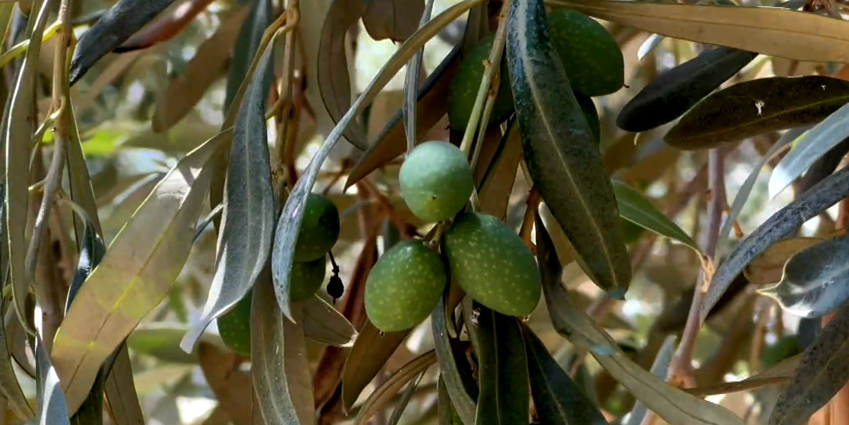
estimated depth of the cluster of olives located at x=460, y=249 - 27.7 centimeters
the pale underside of leaf located at x=132, y=273 depth from viewpoint - 29.3 centimeters
the dark green leaf located at x=244, y=207 distance from viewpoint - 30.1 centimeters
the olive with speckles located at x=492, y=264 depth estimate - 27.2 centimeters
point x=773, y=98 distance to camera - 35.2 centimeters
depth reading for point x=264, y=323 - 29.8 centimeters
